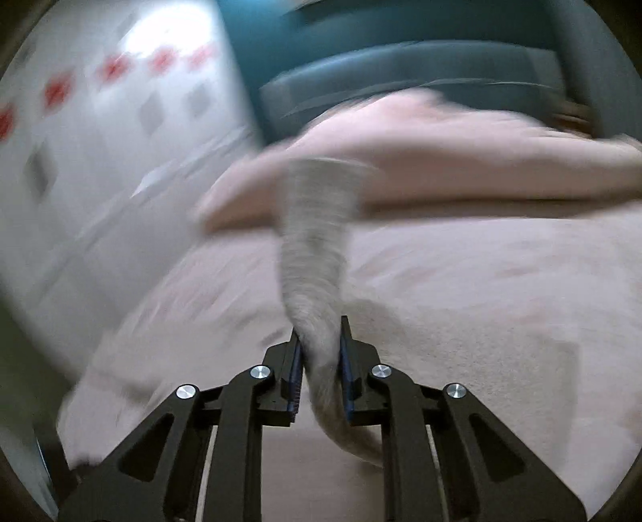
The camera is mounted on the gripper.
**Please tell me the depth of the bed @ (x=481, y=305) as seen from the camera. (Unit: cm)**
Approx. 27.9 cm.

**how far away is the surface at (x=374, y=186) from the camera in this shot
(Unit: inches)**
Approx. 22.1 in.

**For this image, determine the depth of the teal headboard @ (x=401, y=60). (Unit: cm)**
Approx. 102.9 cm.

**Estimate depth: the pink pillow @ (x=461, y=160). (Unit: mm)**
Approx. 445 mm.

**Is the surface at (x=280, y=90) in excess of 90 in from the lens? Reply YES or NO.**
NO.

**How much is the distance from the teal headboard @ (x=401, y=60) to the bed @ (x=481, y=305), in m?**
Approx. 1.490 m.

